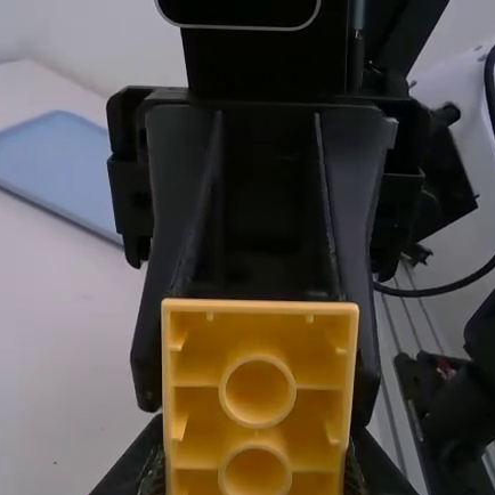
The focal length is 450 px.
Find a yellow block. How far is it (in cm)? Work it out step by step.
Location: (259, 427)
Edge pixels: (163, 423), (349, 423)
Size in the image = 349 - 163 = 186 px
Physical size ≈ 3.1 cm
Depth = focal length · physical size / size in the image = 450 · 3.1 / 186 = 7.5 cm
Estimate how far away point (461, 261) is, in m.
0.867
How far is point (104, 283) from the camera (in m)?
0.443
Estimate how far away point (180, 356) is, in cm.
7.6
